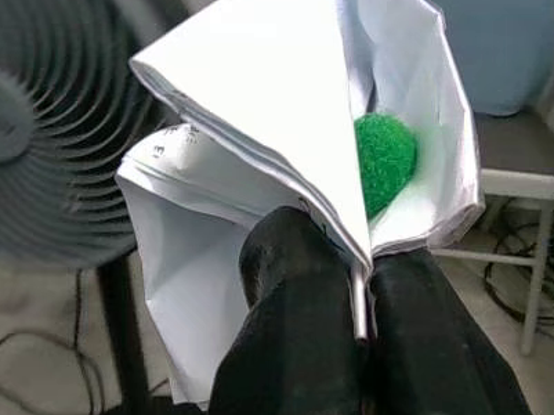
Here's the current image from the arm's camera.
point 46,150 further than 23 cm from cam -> Yep.
